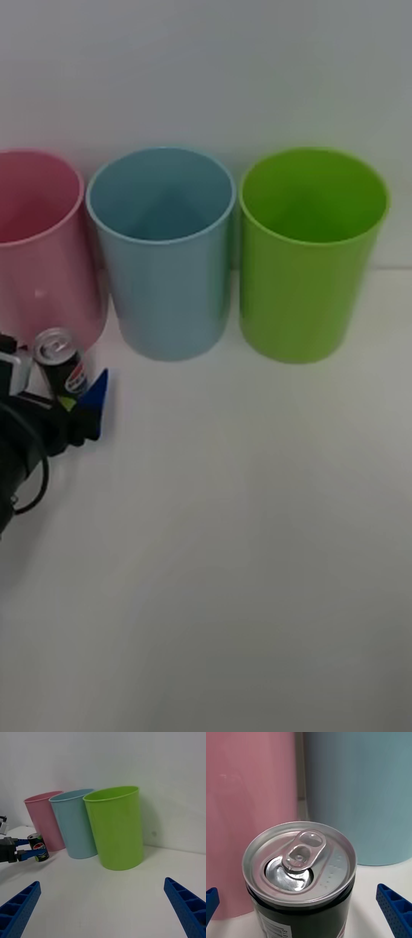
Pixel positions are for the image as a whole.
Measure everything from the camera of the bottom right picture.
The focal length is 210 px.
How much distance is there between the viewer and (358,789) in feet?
0.580

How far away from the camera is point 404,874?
22.1 centimetres

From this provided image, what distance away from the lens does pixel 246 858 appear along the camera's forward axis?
96 millimetres

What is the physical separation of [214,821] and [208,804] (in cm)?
1.2

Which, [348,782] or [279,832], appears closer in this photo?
[279,832]

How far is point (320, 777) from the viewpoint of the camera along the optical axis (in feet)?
0.622

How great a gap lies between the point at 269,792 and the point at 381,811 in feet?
0.327

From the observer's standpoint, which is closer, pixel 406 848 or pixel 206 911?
pixel 206 911

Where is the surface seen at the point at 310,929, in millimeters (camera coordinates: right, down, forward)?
(1, 40, 90)

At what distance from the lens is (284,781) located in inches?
5.92

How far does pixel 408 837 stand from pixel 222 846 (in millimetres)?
170

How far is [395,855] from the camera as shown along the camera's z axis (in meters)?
0.222

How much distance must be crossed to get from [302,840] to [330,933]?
0.046 meters

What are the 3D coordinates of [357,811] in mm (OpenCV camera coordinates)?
(43, -21, 190)

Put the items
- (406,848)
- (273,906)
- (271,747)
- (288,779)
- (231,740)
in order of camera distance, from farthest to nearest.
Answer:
(406,848) → (288,779) → (271,747) → (231,740) → (273,906)

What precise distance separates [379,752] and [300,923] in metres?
0.128

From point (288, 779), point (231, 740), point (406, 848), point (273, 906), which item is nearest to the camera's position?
point (273, 906)

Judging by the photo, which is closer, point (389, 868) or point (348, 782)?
point (348, 782)

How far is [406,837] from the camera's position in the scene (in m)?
0.210

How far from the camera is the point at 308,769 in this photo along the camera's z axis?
20.1 cm

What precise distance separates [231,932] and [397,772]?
0.186 meters

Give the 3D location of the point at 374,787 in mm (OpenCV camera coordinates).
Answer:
(53, -38, 171)

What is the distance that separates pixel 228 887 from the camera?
163 mm
